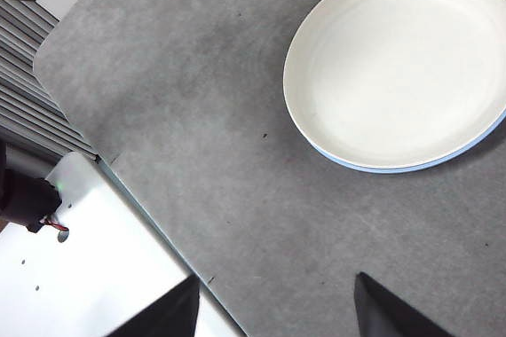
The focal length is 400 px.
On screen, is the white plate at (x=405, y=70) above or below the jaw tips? above
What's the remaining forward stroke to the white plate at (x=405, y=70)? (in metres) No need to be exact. 0.28 m
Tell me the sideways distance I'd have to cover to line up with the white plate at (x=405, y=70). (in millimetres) 119 mm to the right
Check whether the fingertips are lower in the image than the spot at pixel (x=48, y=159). yes
